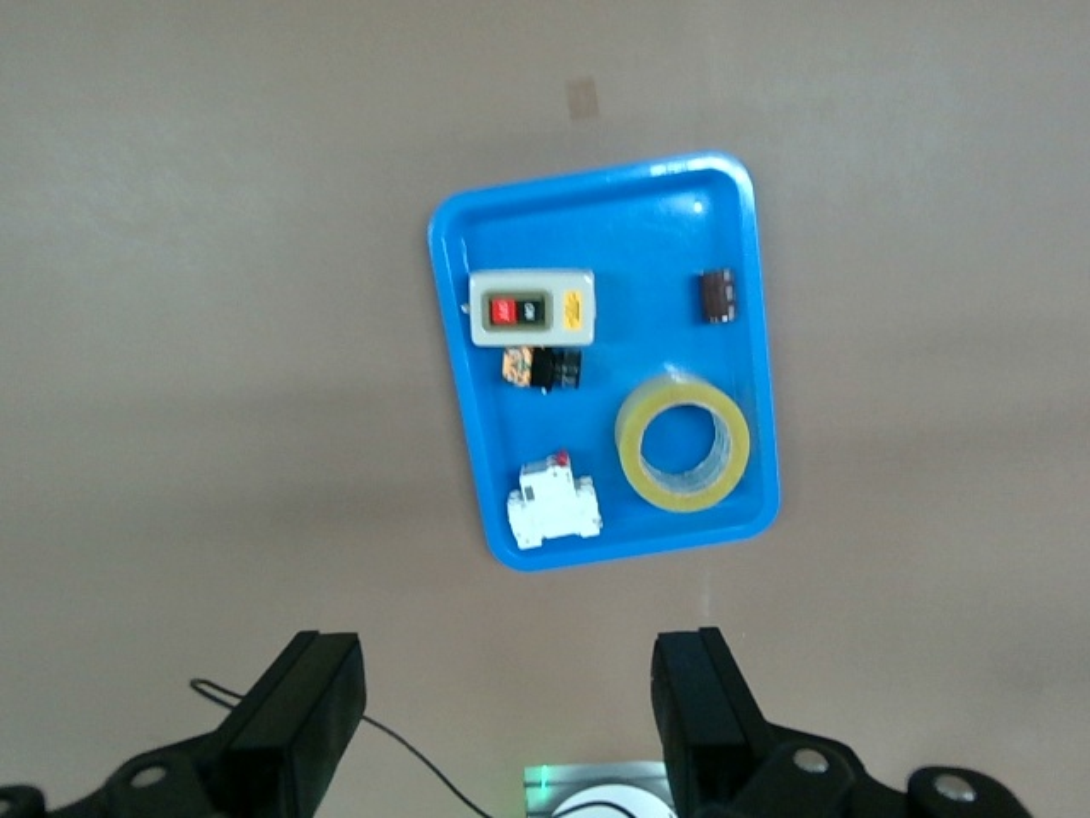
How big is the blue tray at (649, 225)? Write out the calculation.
Actual span ≈ 32.9 cm
Opposite edges: (584, 172), (640, 555)
Span in pixels = √((640 - 584)² + (555 - 172)²) = 387 px
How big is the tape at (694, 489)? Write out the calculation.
Actual span ≈ 11.9 cm
Opposite edges: (632, 393), (731, 492)
Span in pixels = √((731 - 632)² + (492 - 393)²) = 140 px
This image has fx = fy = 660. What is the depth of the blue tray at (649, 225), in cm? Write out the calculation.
Distance from the camera = focal length · actual span / span in pixels = 660 · 32.9 / 387 = 56.1 cm
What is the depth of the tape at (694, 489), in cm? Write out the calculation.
Distance from the camera = focal length · actual span / span in pixels = 660 · 11.9 / 140 = 56.1 cm
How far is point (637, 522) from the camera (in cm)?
60.7
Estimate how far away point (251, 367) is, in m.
0.58
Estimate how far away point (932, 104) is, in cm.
53.2
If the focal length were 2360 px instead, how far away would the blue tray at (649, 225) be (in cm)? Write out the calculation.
Distance from the camera = focal length · actual span / span in pixels = 2360 · 32.9 / 387 = 200.6 cm
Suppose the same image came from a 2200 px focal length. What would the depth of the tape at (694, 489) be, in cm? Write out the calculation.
Distance from the camera = focal length · actual span / span in pixels = 2200 · 11.9 / 140 = 187.0 cm
